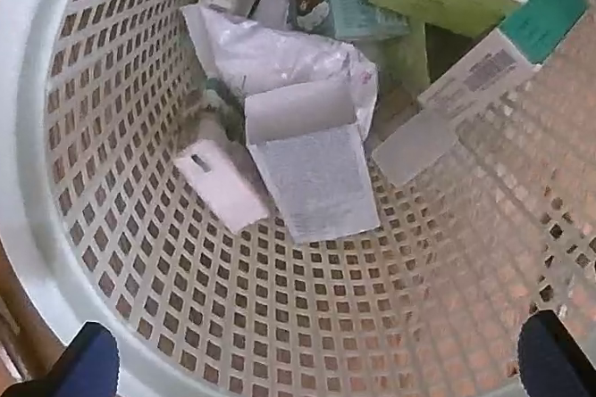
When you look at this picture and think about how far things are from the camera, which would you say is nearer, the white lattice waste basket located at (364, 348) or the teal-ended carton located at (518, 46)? the teal-ended carton
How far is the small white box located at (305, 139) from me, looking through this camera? 0.221 meters
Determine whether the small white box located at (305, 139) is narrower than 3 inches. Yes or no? yes
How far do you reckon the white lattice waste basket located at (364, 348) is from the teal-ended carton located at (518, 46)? 0.138 meters
